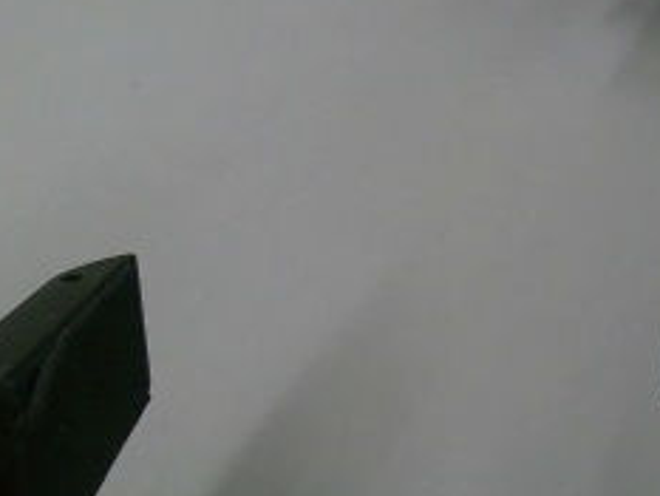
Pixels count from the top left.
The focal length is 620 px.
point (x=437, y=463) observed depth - 15.0 centimeters
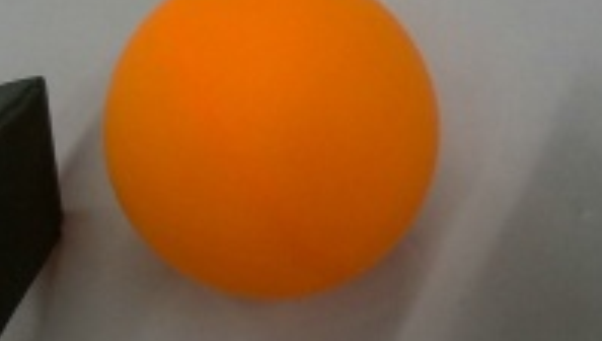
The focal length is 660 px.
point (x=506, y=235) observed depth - 9.8 centimeters
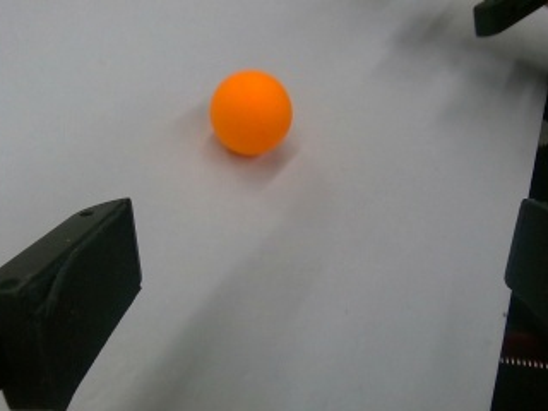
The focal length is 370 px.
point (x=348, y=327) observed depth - 15.5 centimeters
